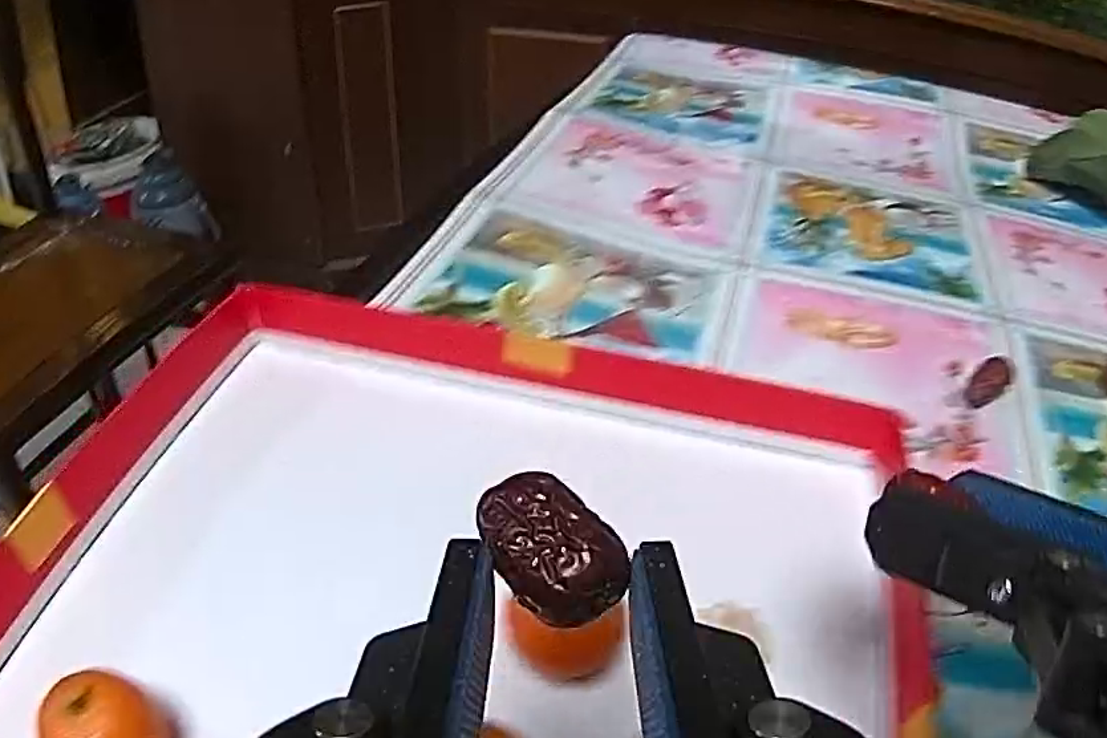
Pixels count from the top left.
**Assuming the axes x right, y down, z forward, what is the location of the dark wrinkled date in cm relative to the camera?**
0.1, 3.2, 11.9

